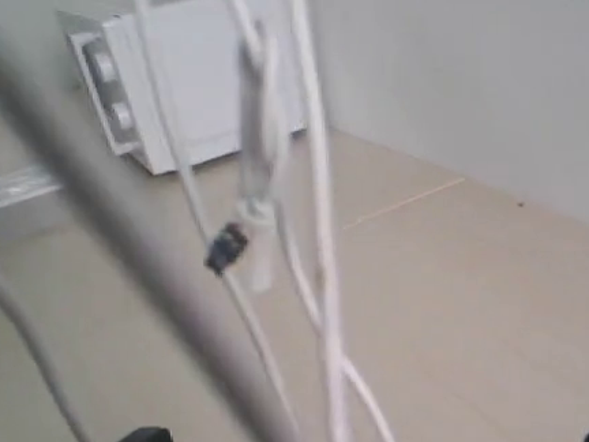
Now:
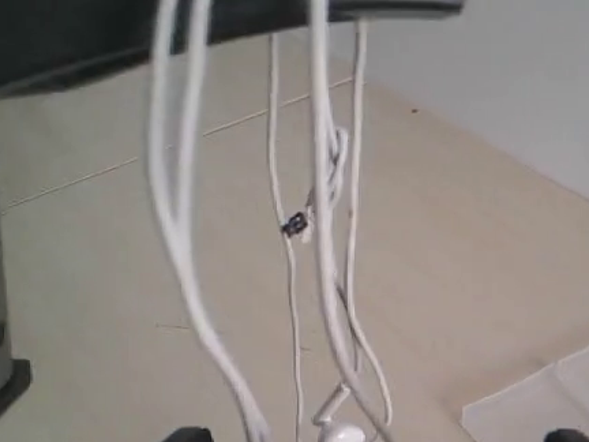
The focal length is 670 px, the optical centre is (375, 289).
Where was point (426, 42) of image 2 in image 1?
[524, 134]
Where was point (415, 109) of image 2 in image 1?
[519, 203]
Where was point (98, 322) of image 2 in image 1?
[188, 420]
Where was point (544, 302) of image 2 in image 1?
out of view
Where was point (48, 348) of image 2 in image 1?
out of view
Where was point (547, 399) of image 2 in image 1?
out of view
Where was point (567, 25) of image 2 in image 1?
out of view
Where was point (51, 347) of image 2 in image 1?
out of view
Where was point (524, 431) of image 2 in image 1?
out of view
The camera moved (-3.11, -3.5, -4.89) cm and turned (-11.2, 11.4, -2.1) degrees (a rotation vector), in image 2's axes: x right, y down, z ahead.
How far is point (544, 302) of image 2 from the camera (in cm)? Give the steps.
In image 1: out of view, so can't triangulate
Depth by eye: about 60.5 cm
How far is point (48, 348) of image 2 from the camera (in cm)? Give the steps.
In image 1: out of view, so can't triangulate
Depth by eye: about 56.8 cm
